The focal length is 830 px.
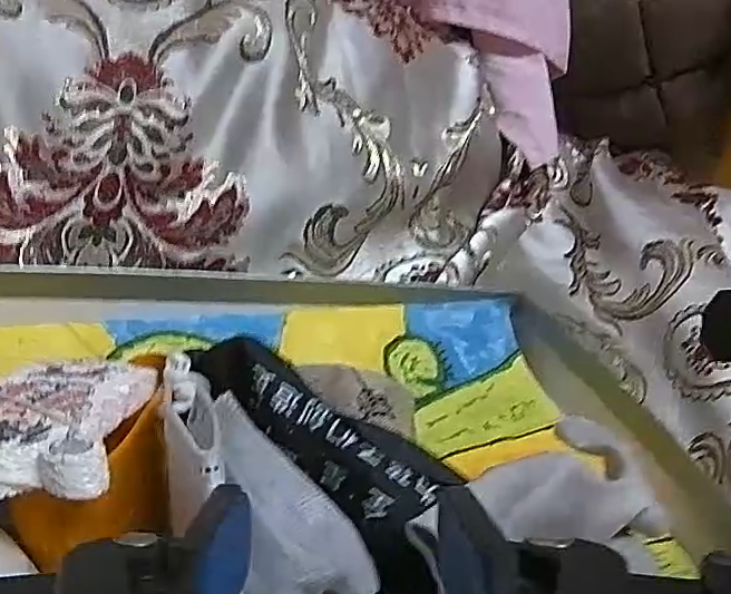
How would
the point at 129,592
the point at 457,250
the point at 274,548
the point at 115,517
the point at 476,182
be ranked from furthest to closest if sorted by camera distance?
the point at 476,182, the point at 457,250, the point at 115,517, the point at 274,548, the point at 129,592

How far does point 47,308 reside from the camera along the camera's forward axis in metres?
0.35

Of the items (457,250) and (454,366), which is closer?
(454,366)

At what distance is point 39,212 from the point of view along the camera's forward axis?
39.9 centimetres

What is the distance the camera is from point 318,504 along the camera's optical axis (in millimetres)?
223

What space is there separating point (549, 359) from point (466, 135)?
0.18m

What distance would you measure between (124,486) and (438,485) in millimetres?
94

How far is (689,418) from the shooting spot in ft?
1.48

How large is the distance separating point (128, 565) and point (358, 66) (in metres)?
0.46

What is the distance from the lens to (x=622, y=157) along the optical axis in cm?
68.2

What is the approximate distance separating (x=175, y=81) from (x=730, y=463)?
358 mm

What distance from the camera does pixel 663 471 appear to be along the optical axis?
0.38 meters

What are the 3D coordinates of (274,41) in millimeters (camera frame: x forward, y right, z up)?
(472, -53, 149)

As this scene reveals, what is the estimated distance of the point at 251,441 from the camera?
240mm

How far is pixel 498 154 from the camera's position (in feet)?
2.09

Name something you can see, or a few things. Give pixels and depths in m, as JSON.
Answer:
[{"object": "shallow grey box", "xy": [168, 279], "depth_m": 0.381}, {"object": "fluffy white patterned sock", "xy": [21, 429], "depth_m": 0.220}, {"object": "grey-white sock", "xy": [300, 529], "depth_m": 0.216}, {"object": "satin brocade cover", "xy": [113, 72], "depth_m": 0.424}]

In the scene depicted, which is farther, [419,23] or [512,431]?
[419,23]

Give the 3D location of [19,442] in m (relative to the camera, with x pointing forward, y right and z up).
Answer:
(0.212, -0.094, -0.040)
